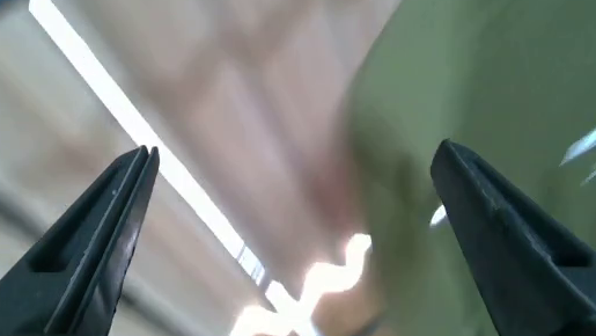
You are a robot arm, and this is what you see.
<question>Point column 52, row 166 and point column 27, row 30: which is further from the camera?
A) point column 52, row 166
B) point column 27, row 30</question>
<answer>A) point column 52, row 166</answer>
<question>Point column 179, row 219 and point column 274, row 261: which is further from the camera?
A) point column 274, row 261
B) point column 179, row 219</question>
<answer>A) point column 274, row 261</answer>
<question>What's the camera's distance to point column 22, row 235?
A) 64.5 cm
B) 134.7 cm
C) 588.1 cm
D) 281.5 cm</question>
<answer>A) 64.5 cm</answer>
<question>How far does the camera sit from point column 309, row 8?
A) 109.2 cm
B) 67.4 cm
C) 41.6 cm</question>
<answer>B) 67.4 cm</answer>
